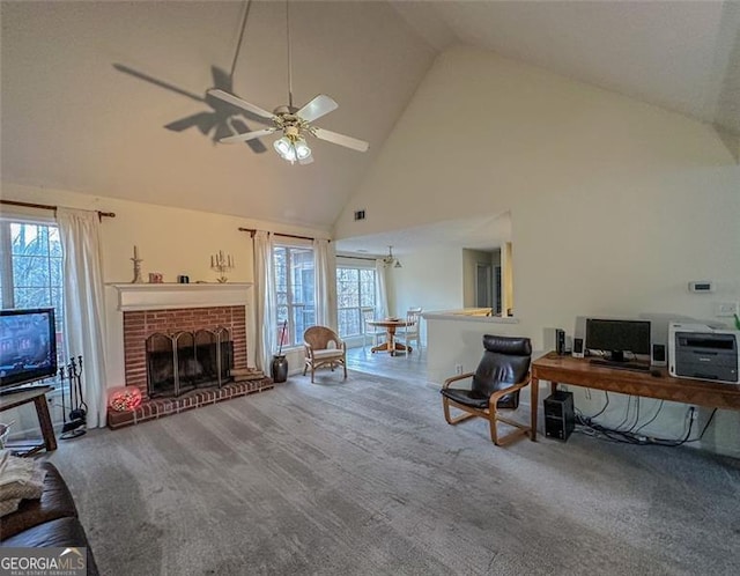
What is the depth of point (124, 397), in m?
3.756
